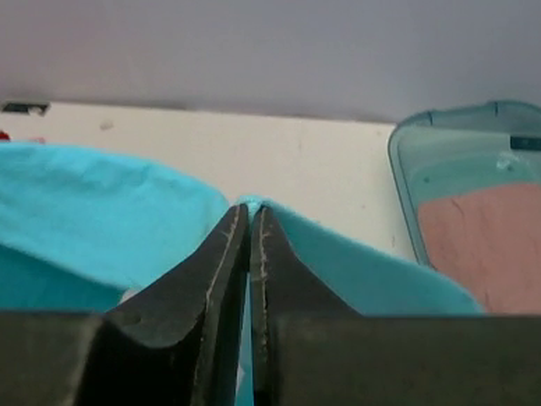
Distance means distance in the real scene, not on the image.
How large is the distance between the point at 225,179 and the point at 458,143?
1.225 ft

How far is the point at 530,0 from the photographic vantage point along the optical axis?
0.69 m

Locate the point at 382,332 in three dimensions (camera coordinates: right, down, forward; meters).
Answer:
(0.007, 0.008, 0.035)

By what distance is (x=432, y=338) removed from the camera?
0.114ft

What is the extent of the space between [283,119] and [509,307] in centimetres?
47.8

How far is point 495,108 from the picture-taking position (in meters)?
0.80

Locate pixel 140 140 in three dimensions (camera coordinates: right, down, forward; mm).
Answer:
(-236, -114, 985)

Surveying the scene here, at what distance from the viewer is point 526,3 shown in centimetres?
69.4

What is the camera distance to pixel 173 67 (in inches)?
37.50

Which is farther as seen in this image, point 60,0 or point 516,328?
point 60,0

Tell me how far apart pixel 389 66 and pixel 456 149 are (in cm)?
16.7

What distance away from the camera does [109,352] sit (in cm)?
3.9

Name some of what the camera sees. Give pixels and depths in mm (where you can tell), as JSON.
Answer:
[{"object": "teal shirt", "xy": [9, 214]}, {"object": "dusty-pink shirt", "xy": [517, 249], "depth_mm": 717}]

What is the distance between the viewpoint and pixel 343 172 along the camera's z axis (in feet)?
2.84

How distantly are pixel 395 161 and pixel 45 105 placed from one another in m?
0.73

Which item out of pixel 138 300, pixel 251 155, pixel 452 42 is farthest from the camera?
pixel 251 155

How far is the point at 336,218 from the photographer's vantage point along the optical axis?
2.676ft

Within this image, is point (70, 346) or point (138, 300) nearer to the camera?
point (70, 346)
